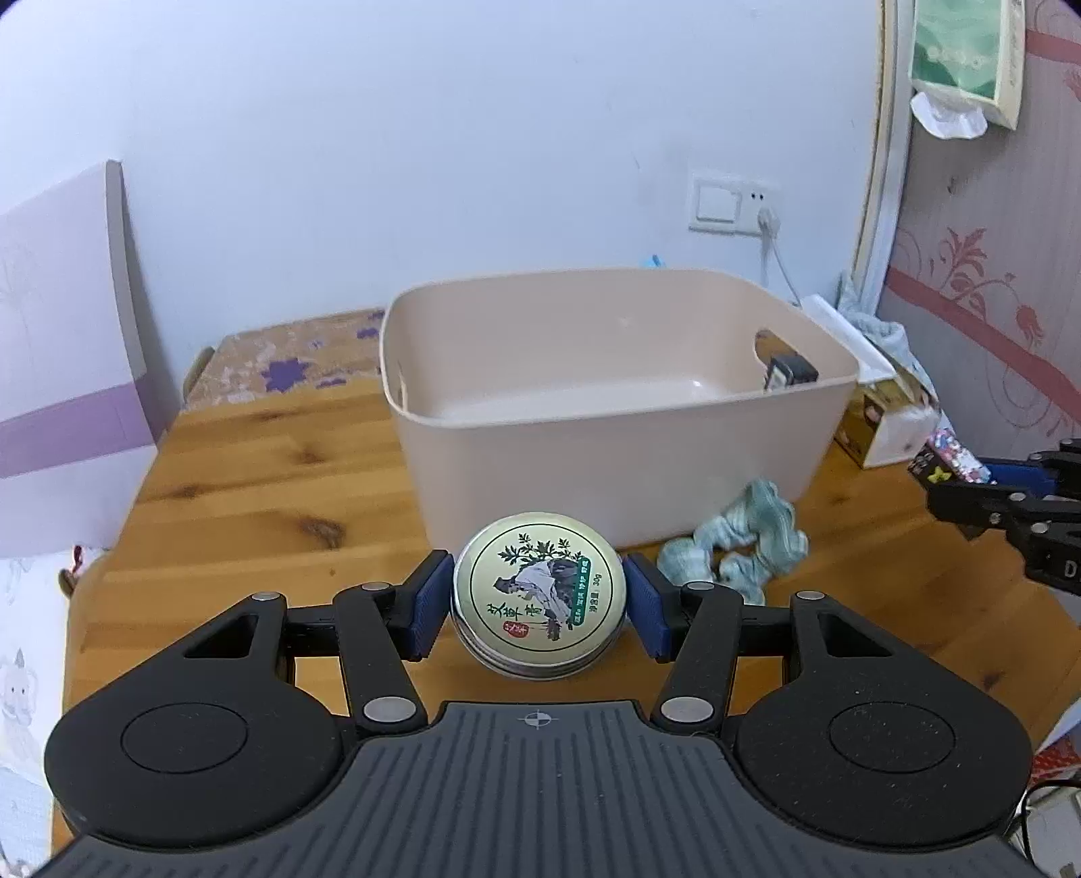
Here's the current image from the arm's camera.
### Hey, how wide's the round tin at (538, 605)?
Approx. 4.6 centimetres

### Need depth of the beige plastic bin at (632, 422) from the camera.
Approx. 22.9 centimetres

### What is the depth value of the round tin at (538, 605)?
Approx. 12.8 centimetres

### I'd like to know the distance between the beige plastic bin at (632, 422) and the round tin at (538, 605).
Approx. 12.2 centimetres

